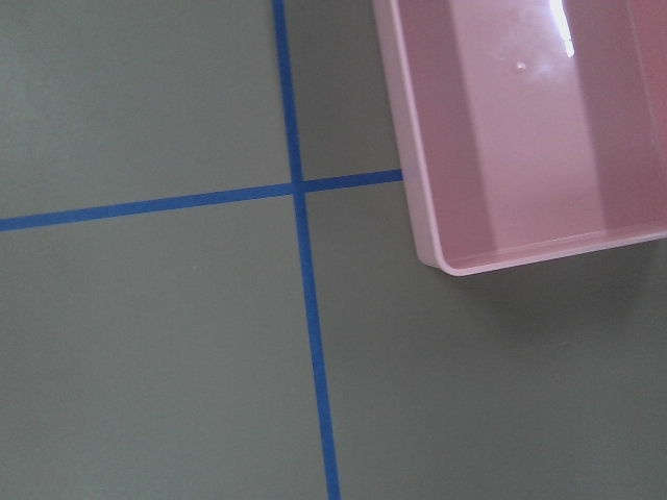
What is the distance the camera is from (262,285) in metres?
0.399

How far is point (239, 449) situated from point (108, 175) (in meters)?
0.249

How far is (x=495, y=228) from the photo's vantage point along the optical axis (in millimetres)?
405

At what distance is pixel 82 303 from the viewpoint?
0.395 meters

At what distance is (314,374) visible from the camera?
0.395 meters

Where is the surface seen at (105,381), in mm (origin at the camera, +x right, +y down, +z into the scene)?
(-184, 104, 391)

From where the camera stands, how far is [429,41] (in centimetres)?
41.2

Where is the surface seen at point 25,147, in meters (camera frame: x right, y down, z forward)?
(-0.256, -0.088, 0.402)

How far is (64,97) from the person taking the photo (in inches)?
15.94

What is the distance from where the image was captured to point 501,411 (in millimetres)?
397

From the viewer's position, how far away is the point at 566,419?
39.8cm

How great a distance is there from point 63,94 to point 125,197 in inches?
4.05

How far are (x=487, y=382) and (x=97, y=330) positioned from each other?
0.321 meters

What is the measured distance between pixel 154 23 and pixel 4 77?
13.4cm

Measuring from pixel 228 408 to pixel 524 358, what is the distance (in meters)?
0.246

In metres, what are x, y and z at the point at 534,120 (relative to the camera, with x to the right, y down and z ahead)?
(0.169, -0.112, 0.411)

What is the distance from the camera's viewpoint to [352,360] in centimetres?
39.7

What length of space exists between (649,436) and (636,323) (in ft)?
0.308
